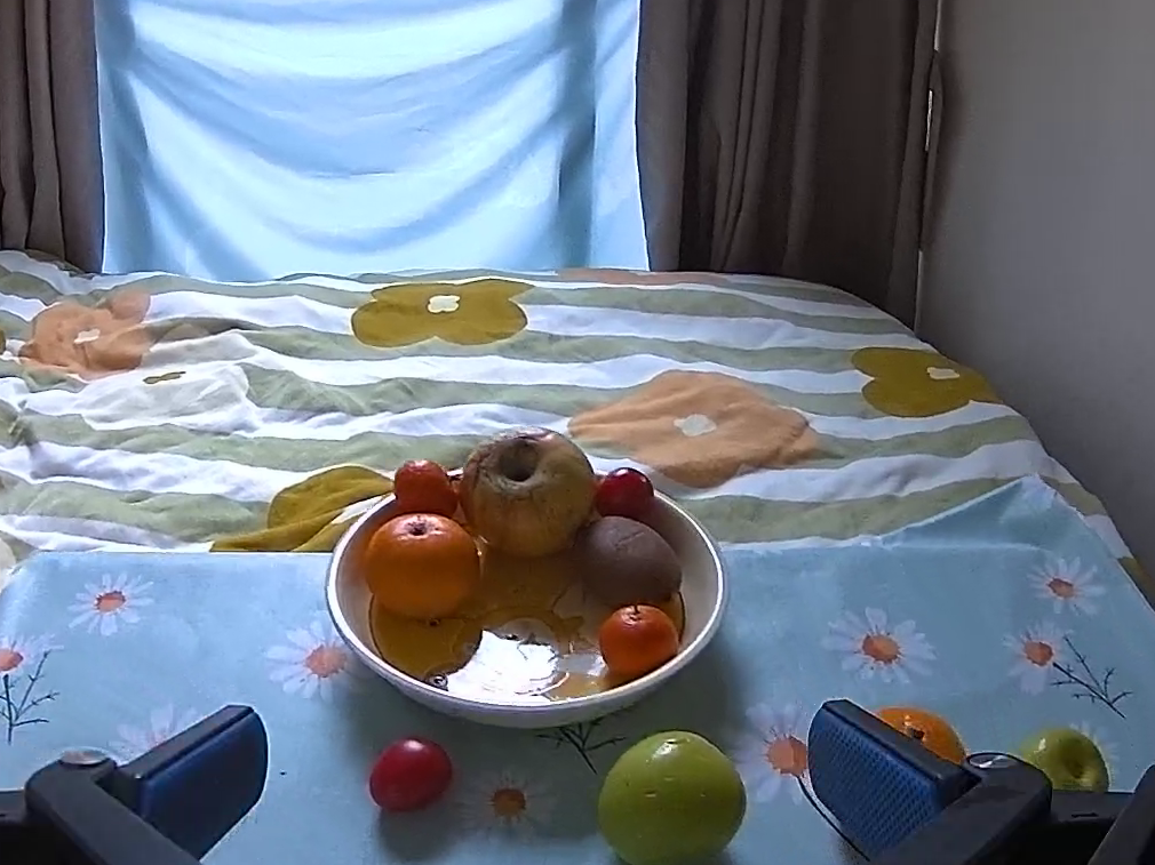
Judging by the image, how wide do you think the green apple at (x=674, y=797) is? A rough figure will do. Answer in a sentence.

I'd estimate 5 cm.

How wide does the hand have to open to take the small red tomato at (x=413, y=771)? A rough figure will do. Tell me briefly.

Around 3 cm, I'd say.

Find the depth of the green apple at (x=674, y=797). A rough figure will do. Answer in a sentence.

I'd estimate 29 cm.

